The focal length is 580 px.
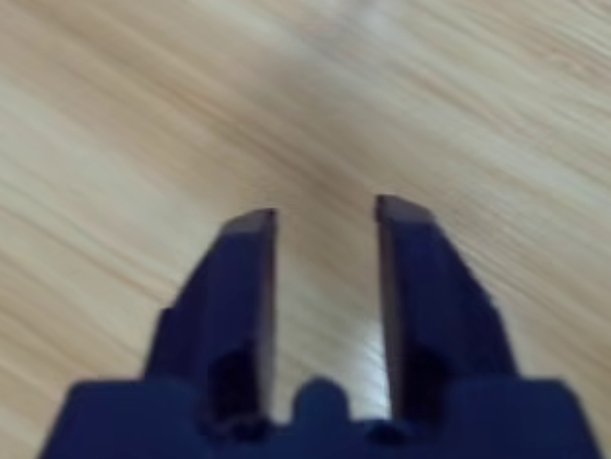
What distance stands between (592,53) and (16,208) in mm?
275

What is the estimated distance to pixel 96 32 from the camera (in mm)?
279

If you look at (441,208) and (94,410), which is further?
(441,208)

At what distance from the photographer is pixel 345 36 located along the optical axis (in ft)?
0.889

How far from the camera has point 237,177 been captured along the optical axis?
27.0 cm

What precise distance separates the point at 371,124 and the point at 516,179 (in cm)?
7.0

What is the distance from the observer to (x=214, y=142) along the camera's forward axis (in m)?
0.272

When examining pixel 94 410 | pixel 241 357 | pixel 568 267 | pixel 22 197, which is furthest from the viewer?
pixel 22 197

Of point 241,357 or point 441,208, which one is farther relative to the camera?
point 441,208

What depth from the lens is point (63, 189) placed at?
0.275 meters

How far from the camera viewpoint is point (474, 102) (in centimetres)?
26.4

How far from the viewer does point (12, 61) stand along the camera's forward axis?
28.1 cm

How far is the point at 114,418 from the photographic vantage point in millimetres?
57

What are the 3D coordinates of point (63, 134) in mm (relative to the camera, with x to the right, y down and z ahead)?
(-114, -45, 277)

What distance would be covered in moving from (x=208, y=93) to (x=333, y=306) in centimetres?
11.5

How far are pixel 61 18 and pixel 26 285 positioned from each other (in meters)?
0.127

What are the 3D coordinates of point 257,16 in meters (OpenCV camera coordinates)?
(-0.022, -0.099, 0.275)

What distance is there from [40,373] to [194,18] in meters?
0.180

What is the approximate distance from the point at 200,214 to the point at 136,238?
3.2cm

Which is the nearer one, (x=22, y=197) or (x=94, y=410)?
(x=94, y=410)

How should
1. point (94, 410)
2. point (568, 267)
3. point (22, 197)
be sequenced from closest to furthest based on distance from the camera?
point (94, 410) < point (568, 267) < point (22, 197)

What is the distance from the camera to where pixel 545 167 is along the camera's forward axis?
0.260 m

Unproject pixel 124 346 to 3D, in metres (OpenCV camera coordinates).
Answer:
(-0.083, 0.054, 0.267)
